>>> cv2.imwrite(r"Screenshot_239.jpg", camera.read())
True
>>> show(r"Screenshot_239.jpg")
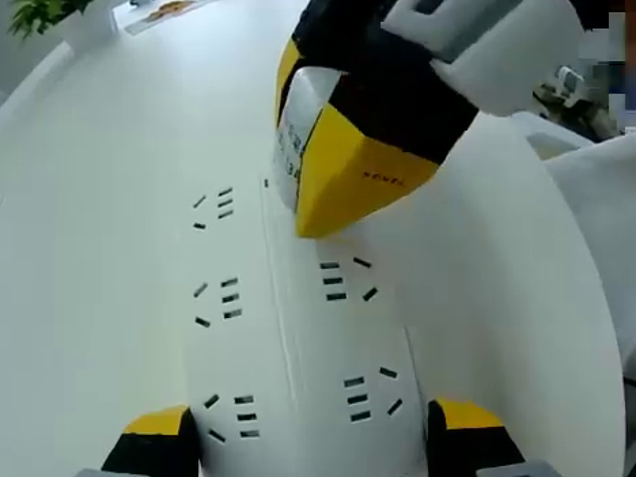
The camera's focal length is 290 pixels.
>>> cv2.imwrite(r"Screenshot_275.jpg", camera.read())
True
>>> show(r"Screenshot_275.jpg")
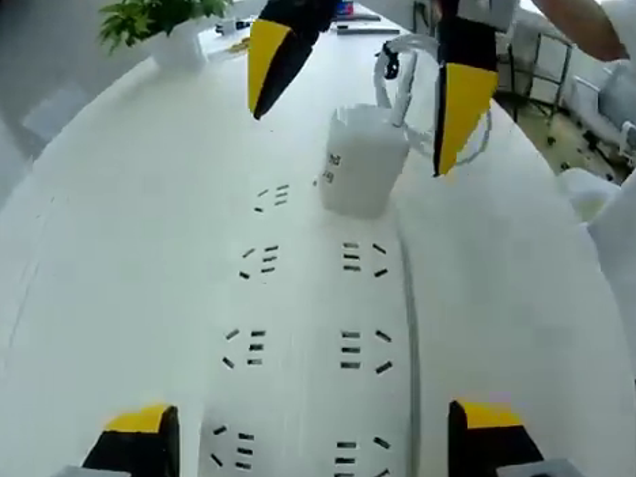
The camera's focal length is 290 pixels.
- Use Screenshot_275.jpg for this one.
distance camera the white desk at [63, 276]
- 200 mm
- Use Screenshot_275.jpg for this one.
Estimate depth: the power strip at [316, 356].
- 114 mm
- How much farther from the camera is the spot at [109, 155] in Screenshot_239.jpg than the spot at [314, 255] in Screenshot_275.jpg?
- 42 mm
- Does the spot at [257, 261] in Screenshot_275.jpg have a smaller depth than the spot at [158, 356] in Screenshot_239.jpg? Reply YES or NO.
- NO
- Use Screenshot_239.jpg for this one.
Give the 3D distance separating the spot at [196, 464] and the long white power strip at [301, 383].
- 52 mm
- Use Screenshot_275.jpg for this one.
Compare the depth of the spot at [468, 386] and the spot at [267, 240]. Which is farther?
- the spot at [267, 240]
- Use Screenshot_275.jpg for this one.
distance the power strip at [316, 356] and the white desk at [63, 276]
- 267 mm
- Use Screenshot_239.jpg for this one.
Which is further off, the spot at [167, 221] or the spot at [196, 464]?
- the spot at [167, 221]
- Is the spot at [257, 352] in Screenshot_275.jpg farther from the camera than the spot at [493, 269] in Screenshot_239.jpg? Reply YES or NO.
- NO
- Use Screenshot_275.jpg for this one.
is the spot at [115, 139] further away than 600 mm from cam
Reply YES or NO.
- NO
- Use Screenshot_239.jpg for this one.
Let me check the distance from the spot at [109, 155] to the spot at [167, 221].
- 110 mm
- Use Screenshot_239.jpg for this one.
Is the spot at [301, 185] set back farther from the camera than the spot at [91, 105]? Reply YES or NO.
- NO
